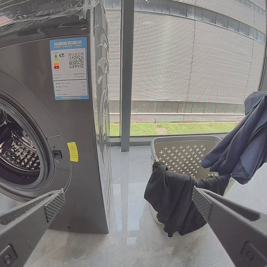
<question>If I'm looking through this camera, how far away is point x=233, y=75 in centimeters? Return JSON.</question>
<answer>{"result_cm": 105.8}</answer>
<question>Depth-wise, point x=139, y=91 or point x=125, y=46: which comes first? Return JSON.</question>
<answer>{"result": "point x=125, y=46"}</answer>
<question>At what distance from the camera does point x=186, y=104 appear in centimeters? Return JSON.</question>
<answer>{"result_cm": 115.6}</answer>
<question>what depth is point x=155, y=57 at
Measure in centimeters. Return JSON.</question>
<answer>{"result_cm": 92.1}</answer>
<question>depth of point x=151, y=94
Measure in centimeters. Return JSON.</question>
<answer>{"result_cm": 106.2}</answer>
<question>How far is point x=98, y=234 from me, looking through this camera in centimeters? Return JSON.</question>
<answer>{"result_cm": 53.5}</answer>
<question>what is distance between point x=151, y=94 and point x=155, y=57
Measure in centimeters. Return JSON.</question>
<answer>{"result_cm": 28.5}</answer>
